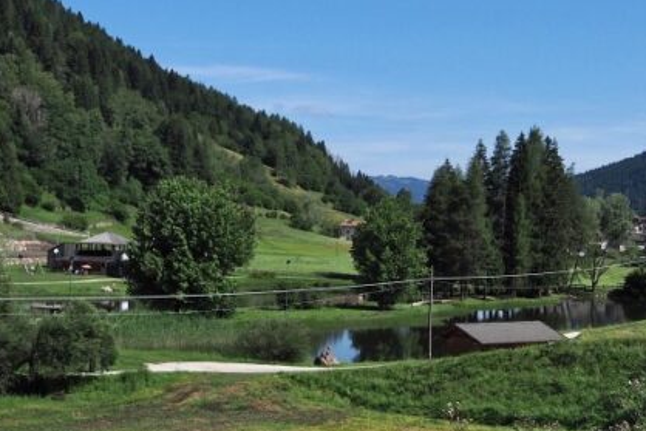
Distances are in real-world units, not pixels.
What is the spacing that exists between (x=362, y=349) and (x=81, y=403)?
1214 mm

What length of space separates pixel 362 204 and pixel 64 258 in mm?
1032

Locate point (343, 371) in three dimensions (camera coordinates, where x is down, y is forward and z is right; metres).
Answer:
(0.69, 4.10, 0.10)

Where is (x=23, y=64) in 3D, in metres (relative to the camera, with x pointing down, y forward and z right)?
(-0.43, 2.82, -0.83)

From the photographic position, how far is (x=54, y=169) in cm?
309

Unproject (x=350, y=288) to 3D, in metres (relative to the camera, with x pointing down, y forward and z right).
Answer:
(0.27, 3.52, 0.11)

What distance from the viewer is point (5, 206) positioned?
290 centimetres

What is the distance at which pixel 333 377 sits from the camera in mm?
4258

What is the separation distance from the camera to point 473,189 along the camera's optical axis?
3.15 meters

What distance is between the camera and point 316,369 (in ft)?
13.0

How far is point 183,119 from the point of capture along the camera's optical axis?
306 cm

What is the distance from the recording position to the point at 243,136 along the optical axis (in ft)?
10.2

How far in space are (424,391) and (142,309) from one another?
1.36 meters

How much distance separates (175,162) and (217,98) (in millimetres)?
321

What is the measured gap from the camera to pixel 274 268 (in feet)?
11.6

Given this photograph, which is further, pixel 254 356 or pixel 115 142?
pixel 254 356

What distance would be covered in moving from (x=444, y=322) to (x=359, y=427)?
1588 millimetres

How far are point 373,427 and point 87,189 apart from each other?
257cm

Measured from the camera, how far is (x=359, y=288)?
11.3ft
